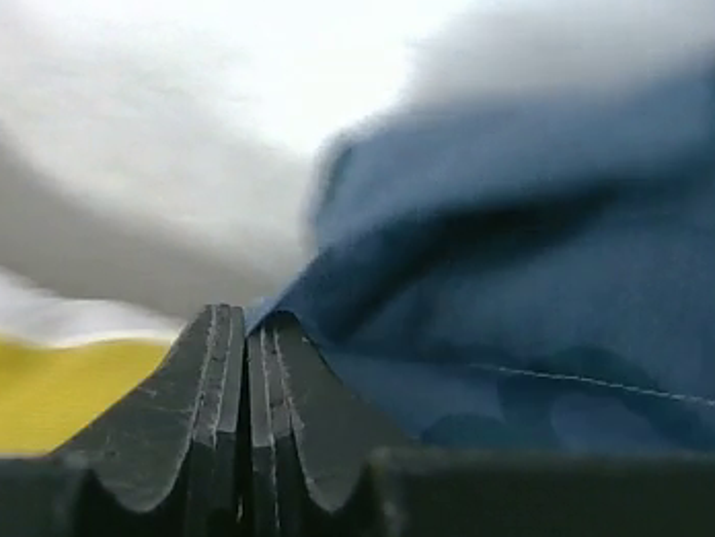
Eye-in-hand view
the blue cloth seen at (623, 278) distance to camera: 0.21 m
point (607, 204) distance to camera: 0.20 m
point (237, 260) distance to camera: 0.26 m
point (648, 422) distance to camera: 0.21 m
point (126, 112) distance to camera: 0.25 m
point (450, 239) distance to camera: 0.20 m
